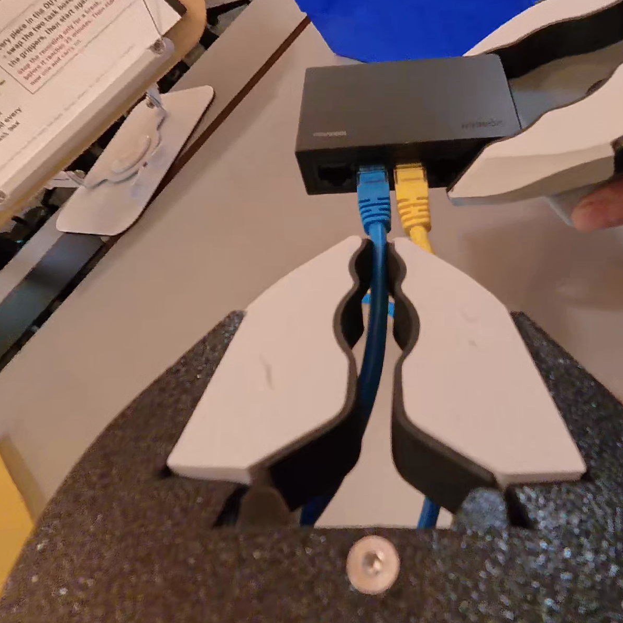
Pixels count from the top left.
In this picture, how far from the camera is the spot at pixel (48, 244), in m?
0.570 m

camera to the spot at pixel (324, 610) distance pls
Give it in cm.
4.9 cm

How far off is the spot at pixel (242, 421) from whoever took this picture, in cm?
7.5 cm

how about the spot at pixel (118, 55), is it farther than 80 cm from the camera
No

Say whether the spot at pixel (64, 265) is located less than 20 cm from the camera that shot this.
No

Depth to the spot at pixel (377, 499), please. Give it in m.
0.226 m

